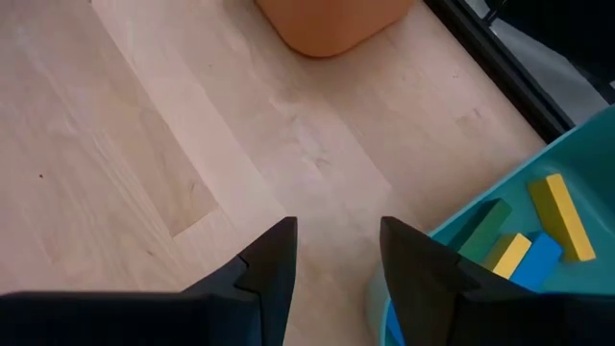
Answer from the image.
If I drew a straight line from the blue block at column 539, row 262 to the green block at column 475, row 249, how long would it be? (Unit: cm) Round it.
Looks like 6 cm.
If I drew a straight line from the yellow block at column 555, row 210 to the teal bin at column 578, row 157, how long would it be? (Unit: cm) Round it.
Looks like 5 cm.
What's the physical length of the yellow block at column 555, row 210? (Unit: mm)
That's around 72 mm.
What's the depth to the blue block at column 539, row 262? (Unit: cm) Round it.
Its depth is about 26 cm.
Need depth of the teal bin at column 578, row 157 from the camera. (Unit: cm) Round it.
It's roughly 28 cm from the lens.
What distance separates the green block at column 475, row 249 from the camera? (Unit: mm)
Roughly 255 mm from the viewpoint.
